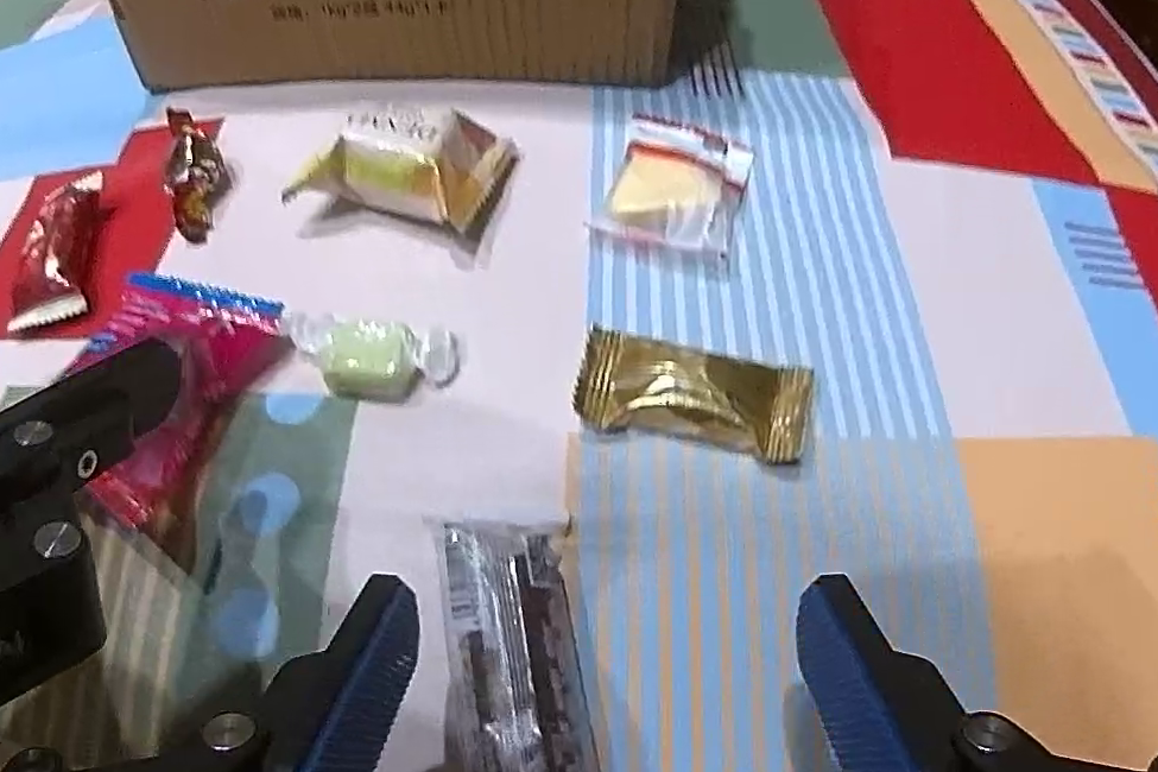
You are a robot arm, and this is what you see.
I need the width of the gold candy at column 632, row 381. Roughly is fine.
Approximately 0.02 m.
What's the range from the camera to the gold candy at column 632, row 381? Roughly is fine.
Approximately 0.18 m.
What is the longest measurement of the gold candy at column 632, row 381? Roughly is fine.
Approximately 0.06 m.
